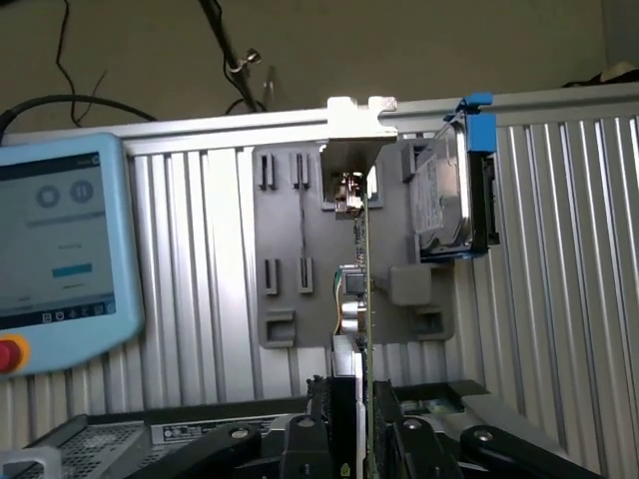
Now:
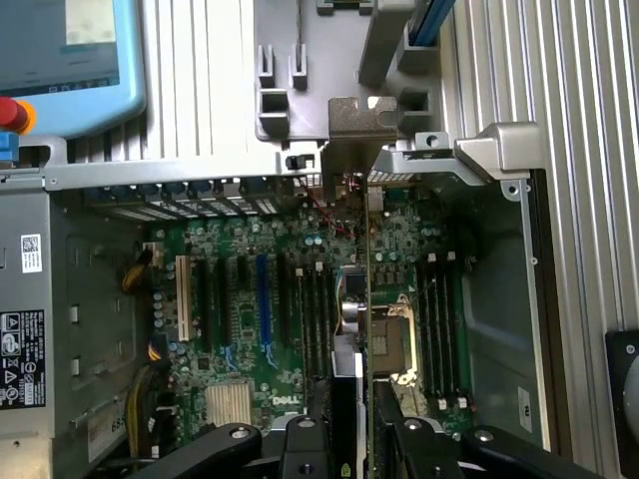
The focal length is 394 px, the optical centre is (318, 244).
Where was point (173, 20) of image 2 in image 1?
[170, 218]
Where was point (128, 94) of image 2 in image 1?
[125, 321]
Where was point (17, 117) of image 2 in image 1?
[10, 359]
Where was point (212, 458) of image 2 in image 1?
on the gripper
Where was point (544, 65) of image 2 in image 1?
[562, 255]
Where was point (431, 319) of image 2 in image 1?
out of view
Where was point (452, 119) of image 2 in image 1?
[466, 318]
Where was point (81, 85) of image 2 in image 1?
[76, 311]
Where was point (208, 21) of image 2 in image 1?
[207, 218]
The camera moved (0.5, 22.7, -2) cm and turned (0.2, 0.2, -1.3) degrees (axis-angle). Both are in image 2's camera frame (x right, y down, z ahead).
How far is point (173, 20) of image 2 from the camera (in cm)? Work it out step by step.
Same point in image 1: (170, 218)
Lens distortion: small
Corrected for the turn = (170, 218) rotated by (-0.2, -0.2, 1.3) degrees = (169, 216)
Parallax in y = 216 - 20 = 196 px
Pixels from centre = 216 - 244 = -28 px
Depth = (focal length * move down - pixels from centre * move ahead) / parallax = (394 * 22.7 - (-28) * (-2)) / 196 = (8943.8 - 56) / 196 = 8887.8 / 196 = 45.3 cm
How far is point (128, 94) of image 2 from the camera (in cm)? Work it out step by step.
Same point in image 1: (125, 321)
Lens distortion: small
Corrected for the turn = (125, 321) rotated by (-0.2, -0.2, 1.3) degrees = (121, 318)
Parallax in y = 318 - 94 = 224 px
Pixels from centre = 318 - 244 = 74 px
Depth = (focal length * move down - pixels from centre * move ahead) / parallax = (394 * 22.7 - 74 * (-2)) / 224 = (8943.8 - (-148)) / 224 = 9091.8 / 224 = 40.6 cm
